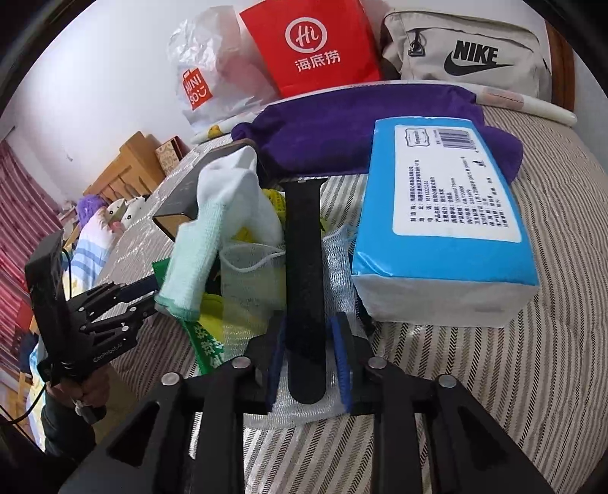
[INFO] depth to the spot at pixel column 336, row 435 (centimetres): 11
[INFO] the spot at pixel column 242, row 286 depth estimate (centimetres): 11
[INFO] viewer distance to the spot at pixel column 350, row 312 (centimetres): 12
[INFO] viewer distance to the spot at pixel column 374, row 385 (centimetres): 7
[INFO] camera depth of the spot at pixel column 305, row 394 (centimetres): 10
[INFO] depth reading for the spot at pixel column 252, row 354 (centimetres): 8
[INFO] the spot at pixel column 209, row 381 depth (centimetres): 7
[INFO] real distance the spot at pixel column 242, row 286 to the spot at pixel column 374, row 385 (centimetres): 8
